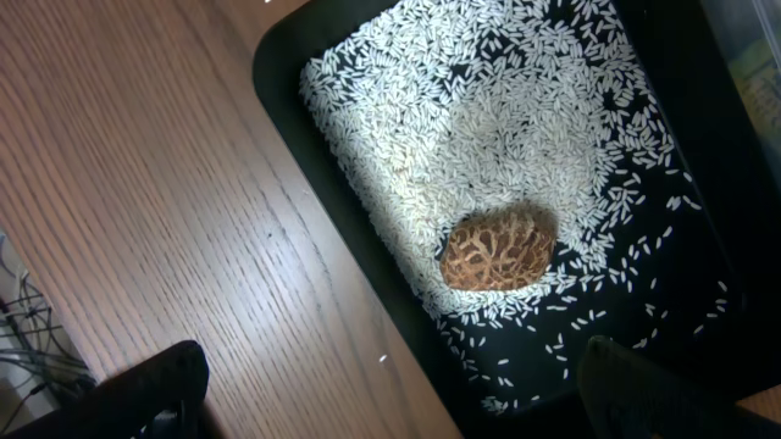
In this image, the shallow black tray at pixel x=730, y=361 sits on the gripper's right.
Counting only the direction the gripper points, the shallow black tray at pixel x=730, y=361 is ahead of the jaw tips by 9.5 cm.
